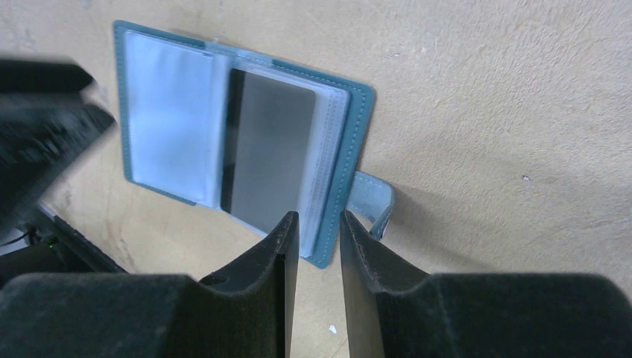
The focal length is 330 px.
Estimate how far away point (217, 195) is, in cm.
19.9
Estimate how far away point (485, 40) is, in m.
0.118
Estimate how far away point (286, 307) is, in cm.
10.4
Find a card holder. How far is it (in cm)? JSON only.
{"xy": [244, 123], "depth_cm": 17.3}
